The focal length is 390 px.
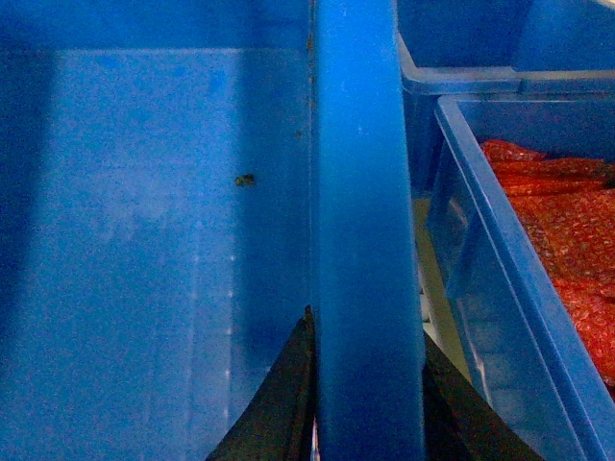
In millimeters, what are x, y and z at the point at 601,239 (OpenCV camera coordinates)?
(261, 1, 348)

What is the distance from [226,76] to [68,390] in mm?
219

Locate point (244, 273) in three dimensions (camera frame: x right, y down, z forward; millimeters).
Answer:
(-41, 20, 227)

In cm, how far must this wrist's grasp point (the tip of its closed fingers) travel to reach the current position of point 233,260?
14.0

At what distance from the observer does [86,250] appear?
0.776 feet

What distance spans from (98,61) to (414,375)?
311 mm

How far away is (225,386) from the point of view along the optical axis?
0.21 m

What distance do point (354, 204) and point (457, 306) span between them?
357 mm

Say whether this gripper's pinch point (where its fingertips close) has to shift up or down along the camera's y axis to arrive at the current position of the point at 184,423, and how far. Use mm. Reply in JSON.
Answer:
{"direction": "down", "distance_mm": 75}

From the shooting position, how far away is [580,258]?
33.9 cm

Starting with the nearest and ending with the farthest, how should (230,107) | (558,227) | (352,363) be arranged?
(352,363), (230,107), (558,227)

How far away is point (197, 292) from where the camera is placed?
0.23 m

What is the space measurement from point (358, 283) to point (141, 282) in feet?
0.63

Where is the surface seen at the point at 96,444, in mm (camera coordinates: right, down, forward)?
(-112, 105, 195)

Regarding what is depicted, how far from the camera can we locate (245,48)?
0.28 meters

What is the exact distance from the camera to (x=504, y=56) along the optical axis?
2.412ft

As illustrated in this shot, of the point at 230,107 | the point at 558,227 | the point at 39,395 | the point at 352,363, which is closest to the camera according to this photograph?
the point at 352,363

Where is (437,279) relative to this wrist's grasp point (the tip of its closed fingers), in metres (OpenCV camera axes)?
(0.129, 0.023, 0.329)

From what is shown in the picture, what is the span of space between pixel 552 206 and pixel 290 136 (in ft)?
0.95

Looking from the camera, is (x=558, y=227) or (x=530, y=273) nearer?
(x=530, y=273)

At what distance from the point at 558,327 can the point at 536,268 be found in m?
0.04

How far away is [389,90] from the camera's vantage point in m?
0.08

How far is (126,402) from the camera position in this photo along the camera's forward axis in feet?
0.66

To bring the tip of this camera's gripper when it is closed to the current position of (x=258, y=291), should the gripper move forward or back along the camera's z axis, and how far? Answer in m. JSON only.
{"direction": "forward", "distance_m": 0.124}

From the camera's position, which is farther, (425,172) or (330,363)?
(425,172)

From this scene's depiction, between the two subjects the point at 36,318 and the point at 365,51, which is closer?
the point at 365,51

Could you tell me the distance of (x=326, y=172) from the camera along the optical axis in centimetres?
7.2
